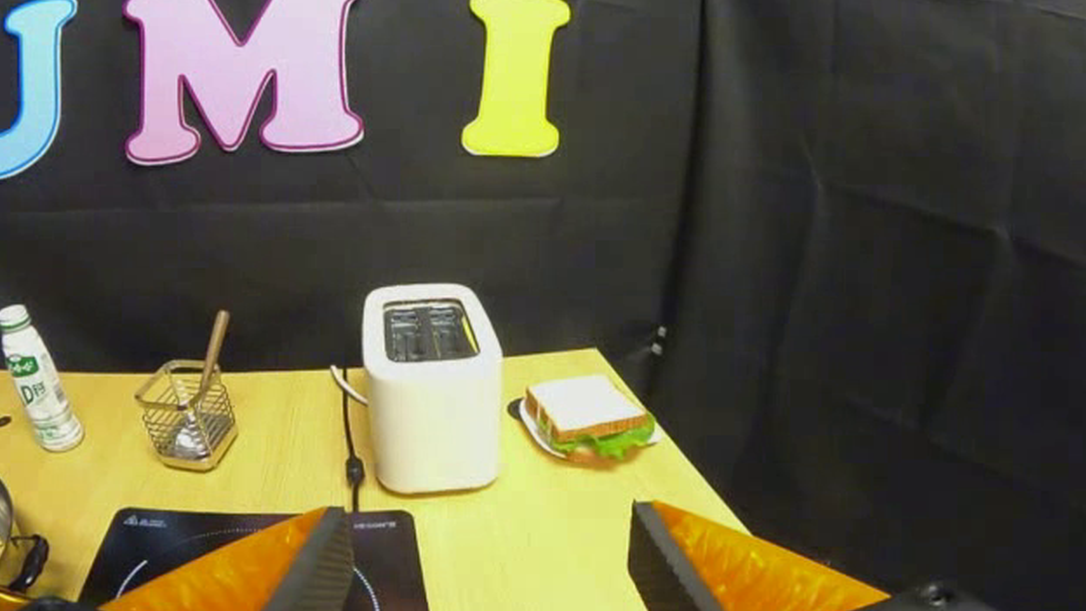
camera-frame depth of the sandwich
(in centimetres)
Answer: 56.3 cm.
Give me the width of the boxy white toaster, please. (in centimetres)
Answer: 12.0 cm.
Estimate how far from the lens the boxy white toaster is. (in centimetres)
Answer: 58.1 cm.
